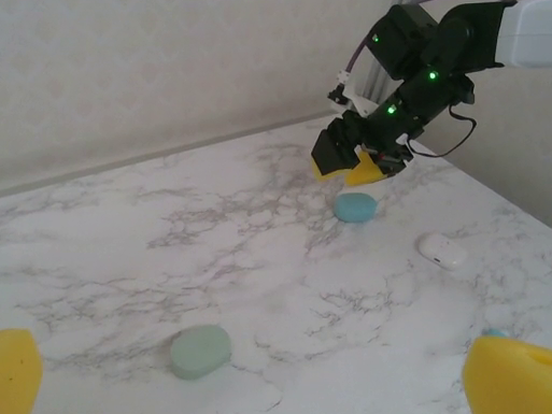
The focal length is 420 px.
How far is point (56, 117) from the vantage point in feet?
1.798

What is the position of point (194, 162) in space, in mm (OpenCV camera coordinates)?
(-128, -68, 651)

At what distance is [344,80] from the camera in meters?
0.570

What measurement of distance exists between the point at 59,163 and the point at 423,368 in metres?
0.544

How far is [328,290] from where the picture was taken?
0.498m

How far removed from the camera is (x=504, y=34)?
15.80 inches

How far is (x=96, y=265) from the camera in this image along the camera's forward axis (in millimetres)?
467

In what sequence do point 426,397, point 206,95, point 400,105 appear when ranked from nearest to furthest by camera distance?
point 426,397
point 400,105
point 206,95

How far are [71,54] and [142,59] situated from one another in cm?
9.5

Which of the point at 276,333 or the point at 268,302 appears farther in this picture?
the point at 268,302

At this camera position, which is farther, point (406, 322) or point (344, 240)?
point (344, 240)

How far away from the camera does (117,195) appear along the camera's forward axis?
564mm

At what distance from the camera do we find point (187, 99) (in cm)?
66.3

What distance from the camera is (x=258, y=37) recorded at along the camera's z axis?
676mm

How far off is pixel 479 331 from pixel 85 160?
0.575m

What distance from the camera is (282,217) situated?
1.918 ft

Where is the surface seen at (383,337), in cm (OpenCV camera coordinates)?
(11.7, 14.2, 46.0)

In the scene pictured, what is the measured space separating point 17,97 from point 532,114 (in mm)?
768

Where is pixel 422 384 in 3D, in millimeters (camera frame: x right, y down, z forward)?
(147, 179, 423)

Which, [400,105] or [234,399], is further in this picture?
[400,105]

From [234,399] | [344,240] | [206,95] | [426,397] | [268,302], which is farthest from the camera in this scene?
[206,95]

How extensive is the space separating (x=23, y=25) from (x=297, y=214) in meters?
0.406

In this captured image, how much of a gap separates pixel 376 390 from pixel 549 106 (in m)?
0.553
